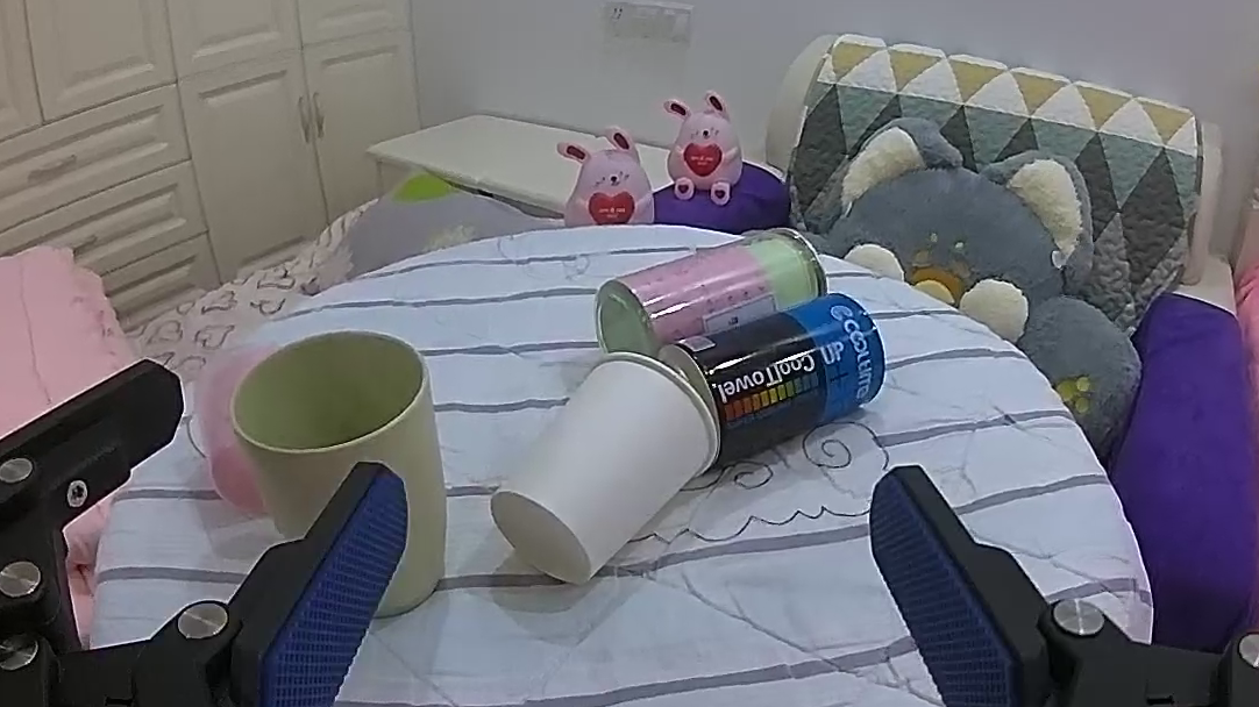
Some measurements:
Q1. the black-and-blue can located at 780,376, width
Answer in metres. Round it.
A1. About 0.06 metres.

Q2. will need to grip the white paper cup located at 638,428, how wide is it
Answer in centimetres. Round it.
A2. About 6 centimetres.

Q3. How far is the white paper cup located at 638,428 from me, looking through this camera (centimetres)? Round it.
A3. About 29 centimetres.

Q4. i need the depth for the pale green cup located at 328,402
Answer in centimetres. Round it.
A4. About 28 centimetres.

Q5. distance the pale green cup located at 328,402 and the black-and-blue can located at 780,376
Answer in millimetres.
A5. About 204 millimetres.

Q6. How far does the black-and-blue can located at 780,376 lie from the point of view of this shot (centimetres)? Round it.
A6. About 33 centimetres.

